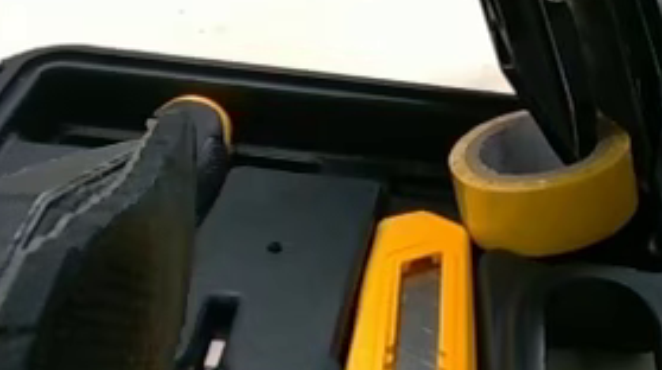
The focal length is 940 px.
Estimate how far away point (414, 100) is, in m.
0.26
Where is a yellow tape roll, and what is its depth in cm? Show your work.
Location: (527, 205)
Endpoints: (454, 183), (634, 183)
Size in the image = 634 − 454 = 180 px
Actual size ≈ 4.3 cm
Depth = focal length × actual size / size in the image = 940 × 4.3 / 180 = 22.5 cm
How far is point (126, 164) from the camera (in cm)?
8.1
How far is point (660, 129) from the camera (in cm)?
23.1
